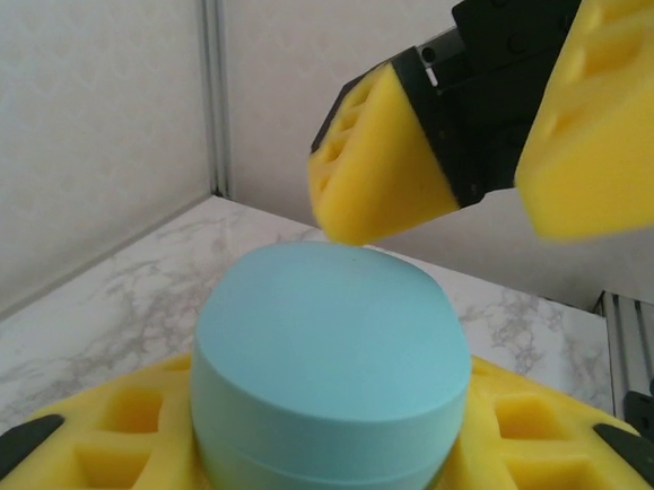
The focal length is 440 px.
Query: Find the depth of the case seen at (332, 374). Give it in centimeters. Use a full sentence.
Result: The camera is separated from the case seen at (332, 374) by 5.1 cm.
Query: Depth of the spot at pixel (610, 323) from the viewer (centimeters)? Use a full sentence.
Result: In camera coordinates, the spot at pixel (610, 323) has a depth of 62.5 cm.
Query: Give the depth of the spot at pixel (503, 326) relative to the camera. Give it in centimeters. Use a full sentence.
Result: Along the camera's viewing axis, the spot at pixel (503, 326) is 60.6 cm out.
Query: Say which is nearer to the lens: the spot at pixel (218, 5) or the spot at pixel (477, 44). Use a full sentence.
Result: Checking the spot at pixel (218, 5) against the spot at pixel (477, 44), the one with less depth is the spot at pixel (477, 44).
Query: Range to the spot at pixel (560, 321) (centimeters)? Use a full sentence.
Result: Relative to the camera, the spot at pixel (560, 321) sits at a depth of 62.3 cm.
